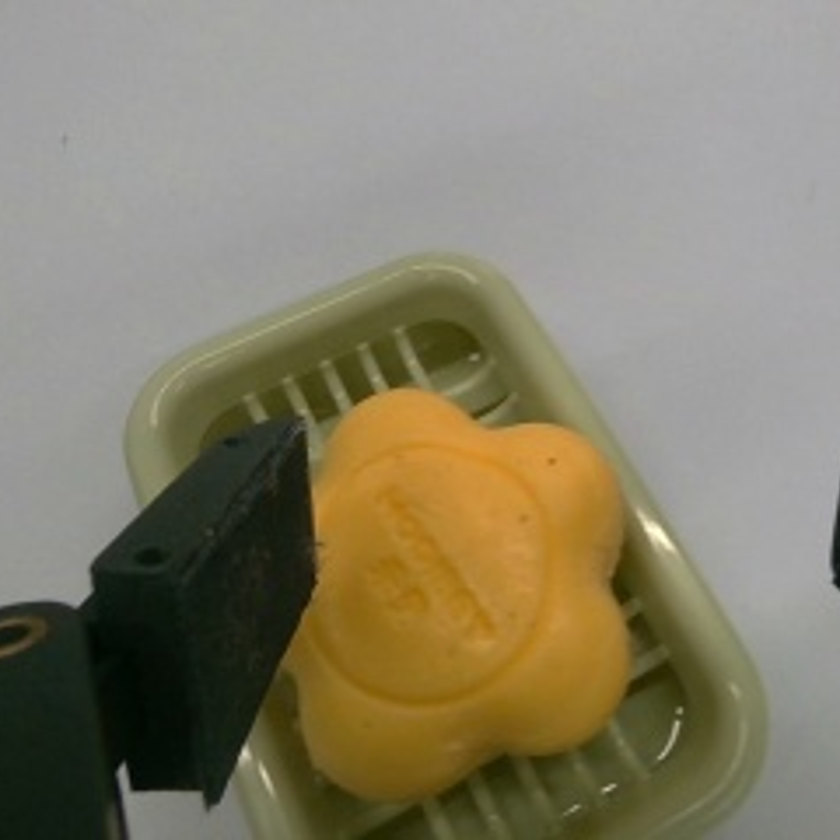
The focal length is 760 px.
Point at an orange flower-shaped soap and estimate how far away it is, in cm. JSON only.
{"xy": [460, 645], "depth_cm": 11.4}
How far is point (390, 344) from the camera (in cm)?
16.8
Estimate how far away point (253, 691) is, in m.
0.08
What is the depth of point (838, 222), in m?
0.21
